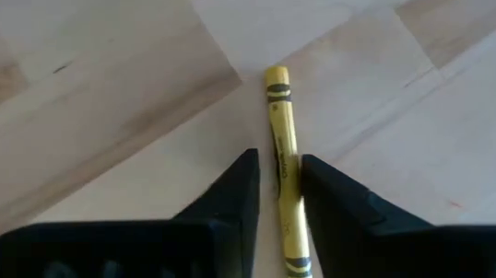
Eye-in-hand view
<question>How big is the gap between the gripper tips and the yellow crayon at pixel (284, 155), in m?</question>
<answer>0.017 m</answer>
